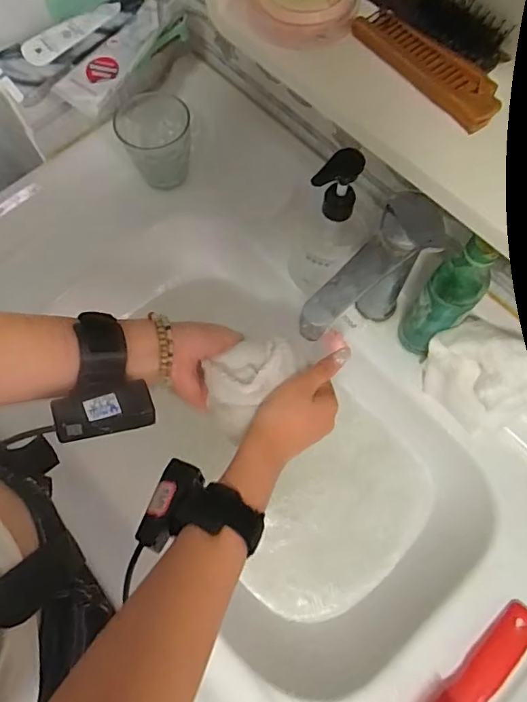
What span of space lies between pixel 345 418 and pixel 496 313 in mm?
210

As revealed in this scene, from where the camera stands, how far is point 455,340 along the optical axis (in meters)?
0.474

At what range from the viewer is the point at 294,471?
0.577 meters

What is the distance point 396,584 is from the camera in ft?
1.767

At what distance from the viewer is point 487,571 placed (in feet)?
1.580

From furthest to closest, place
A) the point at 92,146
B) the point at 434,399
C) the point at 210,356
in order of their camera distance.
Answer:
the point at 92,146 > the point at 434,399 > the point at 210,356

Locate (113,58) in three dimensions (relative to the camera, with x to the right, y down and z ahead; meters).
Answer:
(-0.148, -0.290, 0.486)

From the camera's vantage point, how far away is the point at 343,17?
328mm

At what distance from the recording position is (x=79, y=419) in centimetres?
35.3

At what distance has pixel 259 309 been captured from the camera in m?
0.639

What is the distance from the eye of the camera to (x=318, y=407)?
42.5cm

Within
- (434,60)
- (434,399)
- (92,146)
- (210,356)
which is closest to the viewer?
(434,60)

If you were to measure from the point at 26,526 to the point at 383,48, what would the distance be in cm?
41.4

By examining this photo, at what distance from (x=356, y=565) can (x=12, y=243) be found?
560 mm

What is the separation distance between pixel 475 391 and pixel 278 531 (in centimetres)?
26.6

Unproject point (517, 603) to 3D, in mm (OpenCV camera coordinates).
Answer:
(243, 242, 469)

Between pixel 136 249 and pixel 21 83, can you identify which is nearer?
pixel 21 83

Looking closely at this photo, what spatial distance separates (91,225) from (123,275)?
0.244 feet

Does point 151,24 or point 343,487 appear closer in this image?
point 151,24

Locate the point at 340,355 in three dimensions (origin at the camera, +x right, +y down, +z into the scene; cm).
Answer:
(6.9, 0.4, 44.2)

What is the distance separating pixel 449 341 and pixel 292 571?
30.8 centimetres

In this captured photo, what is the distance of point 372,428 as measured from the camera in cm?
59.5

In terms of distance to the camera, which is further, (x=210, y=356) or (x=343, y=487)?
(x=343, y=487)
